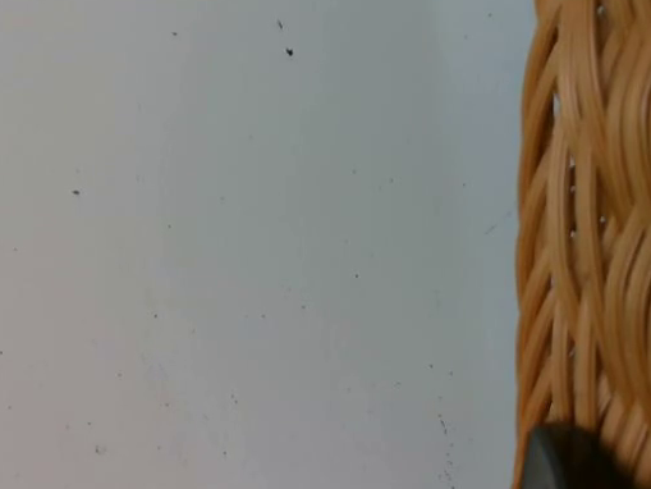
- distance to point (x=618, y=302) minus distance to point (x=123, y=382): -145mm.
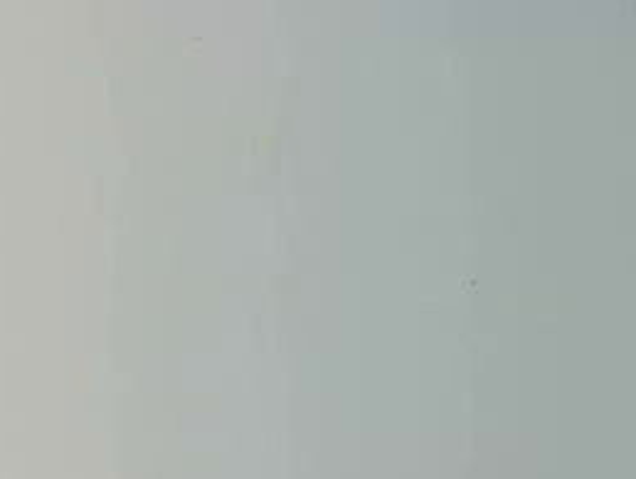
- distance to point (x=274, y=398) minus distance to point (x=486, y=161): -81mm.
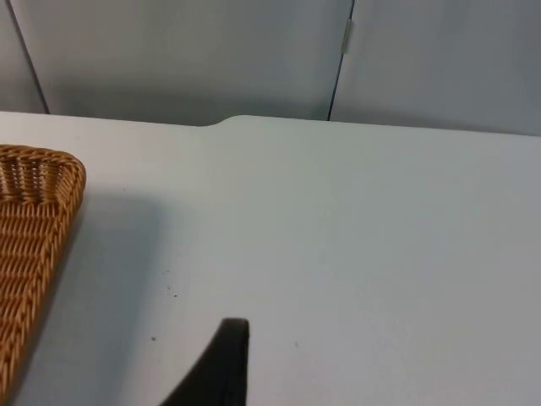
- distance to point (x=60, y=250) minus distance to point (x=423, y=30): -140mm.
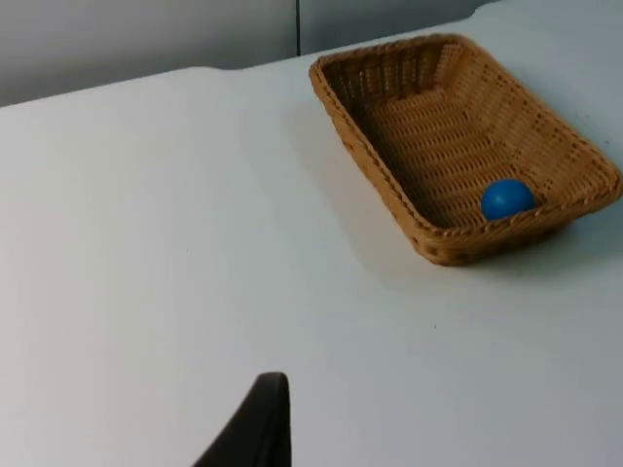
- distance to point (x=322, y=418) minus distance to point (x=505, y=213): -88mm.
